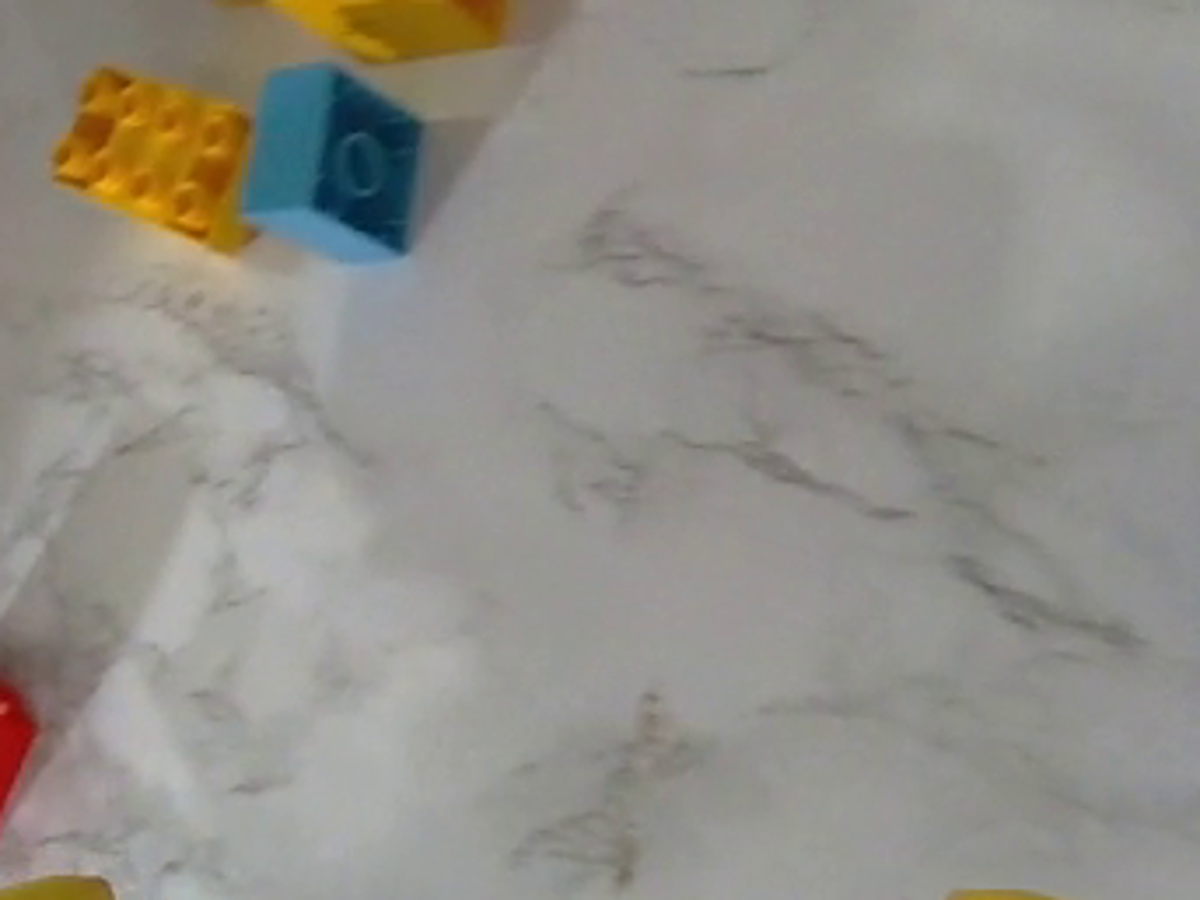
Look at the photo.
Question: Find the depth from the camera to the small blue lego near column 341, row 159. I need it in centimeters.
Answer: about 27.8 cm

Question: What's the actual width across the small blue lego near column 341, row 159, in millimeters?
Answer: about 37 mm

